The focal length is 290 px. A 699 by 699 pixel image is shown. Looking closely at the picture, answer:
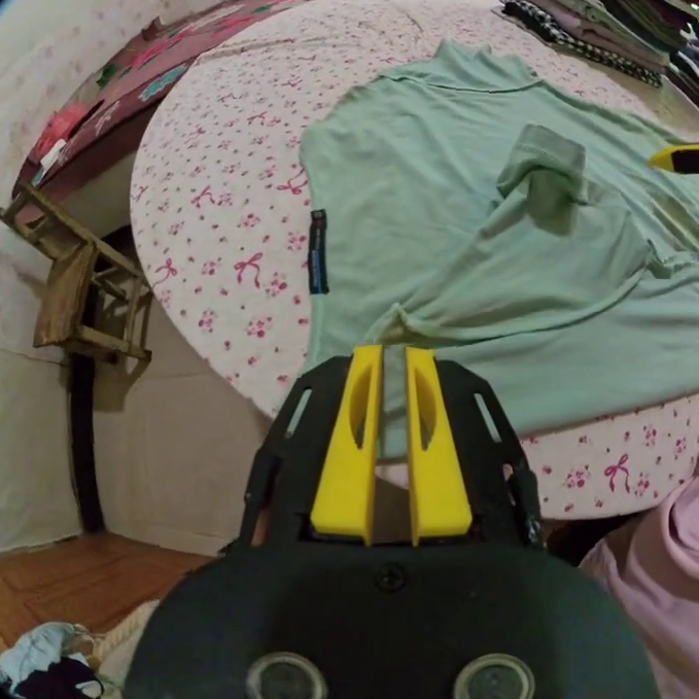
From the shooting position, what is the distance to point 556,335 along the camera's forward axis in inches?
5.58

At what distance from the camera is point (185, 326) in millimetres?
186

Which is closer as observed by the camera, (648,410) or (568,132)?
(648,410)

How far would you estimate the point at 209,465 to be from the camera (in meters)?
0.854

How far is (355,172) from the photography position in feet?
0.619

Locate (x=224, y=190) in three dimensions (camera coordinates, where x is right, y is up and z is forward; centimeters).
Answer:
(-10.7, 12.9, 21.1)

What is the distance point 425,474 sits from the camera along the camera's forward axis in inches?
2.74

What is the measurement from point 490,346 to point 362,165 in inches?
6.18

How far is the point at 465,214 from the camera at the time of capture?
0.168 meters

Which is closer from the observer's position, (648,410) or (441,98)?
(648,410)

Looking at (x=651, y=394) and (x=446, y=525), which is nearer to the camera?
(x=446, y=525)

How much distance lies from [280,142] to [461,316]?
215mm

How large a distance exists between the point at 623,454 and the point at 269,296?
24.7cm

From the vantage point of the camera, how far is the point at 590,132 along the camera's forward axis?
0.566 ft

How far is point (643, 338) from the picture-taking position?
0.131 metres

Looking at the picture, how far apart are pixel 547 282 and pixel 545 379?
2.38 inches

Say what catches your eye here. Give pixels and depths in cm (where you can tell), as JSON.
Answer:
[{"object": "light green short-sleeve shirt", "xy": [473, 263], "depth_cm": 16.0}, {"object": "wooden stool", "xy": [81, 283]}, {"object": "bed sheet", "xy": [225, 190], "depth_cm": 21.1}]

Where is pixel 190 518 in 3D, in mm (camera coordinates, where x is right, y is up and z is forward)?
(-572, -573, 837)
